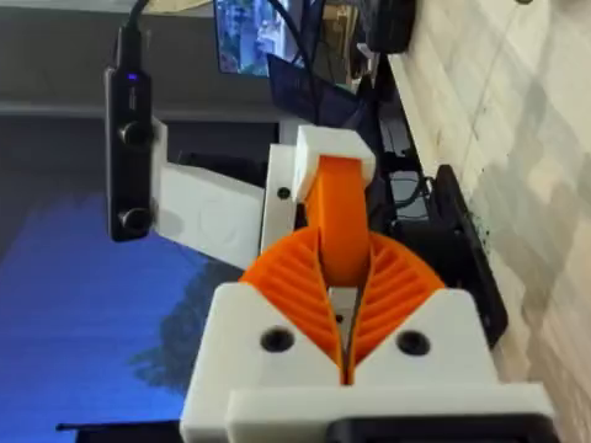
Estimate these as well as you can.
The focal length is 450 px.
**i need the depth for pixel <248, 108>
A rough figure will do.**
268 cm.

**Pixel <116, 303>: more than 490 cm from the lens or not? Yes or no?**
No.

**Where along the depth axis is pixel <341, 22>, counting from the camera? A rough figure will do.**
158 cm.

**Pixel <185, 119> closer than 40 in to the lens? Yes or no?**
No.

